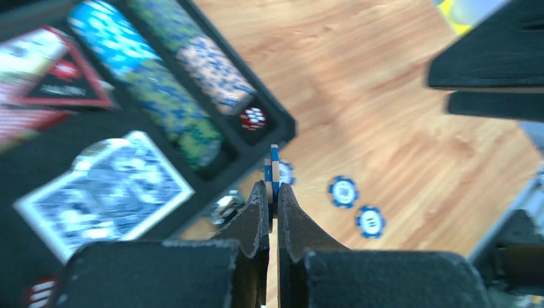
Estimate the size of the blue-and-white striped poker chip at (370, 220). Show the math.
Actual size ≈ 3.6 cm
Edges: (370, 206), (370, 237)
Size in pixels = 237 - 206 = 31 px
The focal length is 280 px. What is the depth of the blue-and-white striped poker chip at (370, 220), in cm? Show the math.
Distance = focal length * actual size / size in pixels = 280 * 3.6 / 31 = 32.5 cm
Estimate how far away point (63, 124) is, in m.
0.206
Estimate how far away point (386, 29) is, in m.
0.442
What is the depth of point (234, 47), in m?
0.338
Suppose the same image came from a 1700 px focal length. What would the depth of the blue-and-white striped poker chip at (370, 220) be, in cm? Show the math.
Distance = focal length * actual size / size in pixels = 1700 * 3.6 / 31 = 197.4 cm
